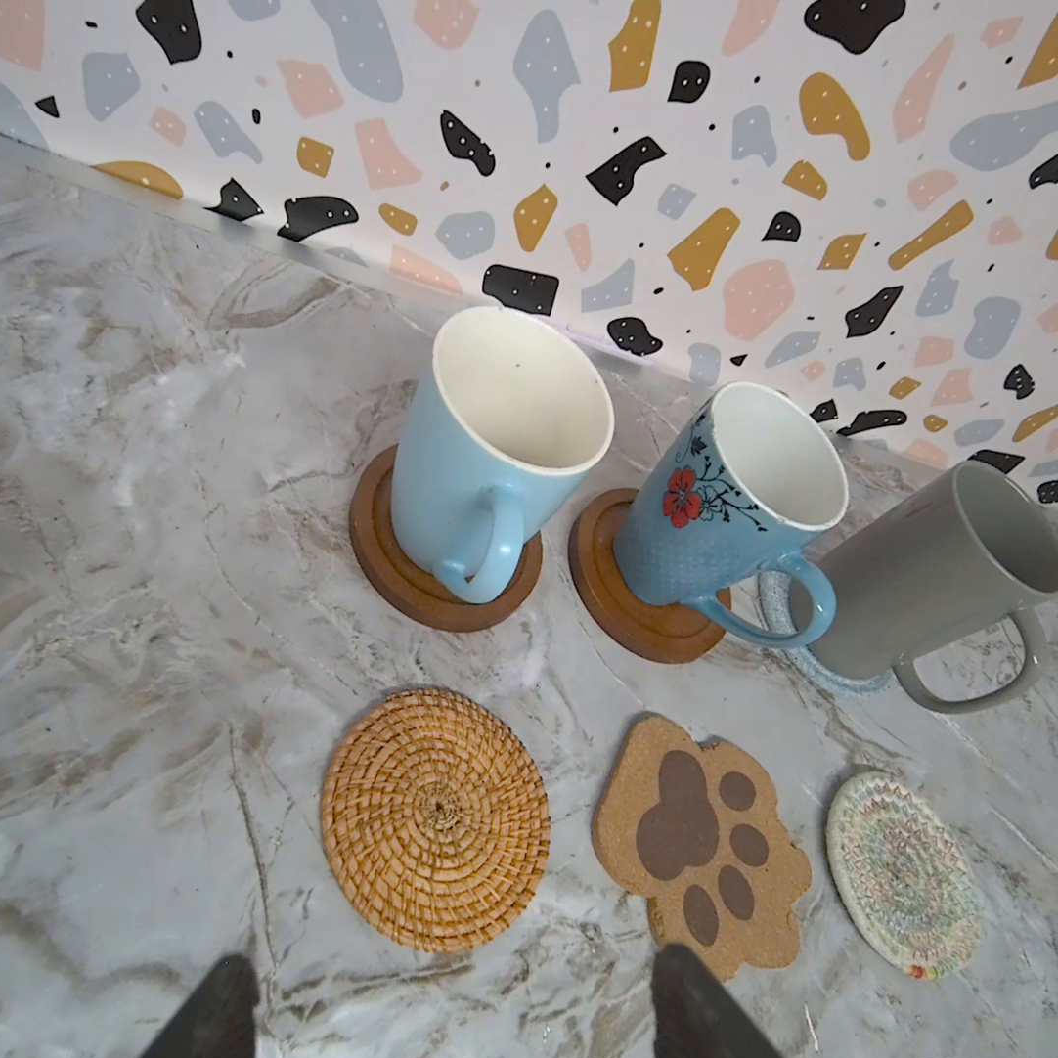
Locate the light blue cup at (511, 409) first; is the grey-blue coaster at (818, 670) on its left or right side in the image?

right

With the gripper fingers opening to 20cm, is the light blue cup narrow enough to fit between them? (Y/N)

Y

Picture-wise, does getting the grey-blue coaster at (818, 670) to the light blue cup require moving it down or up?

up

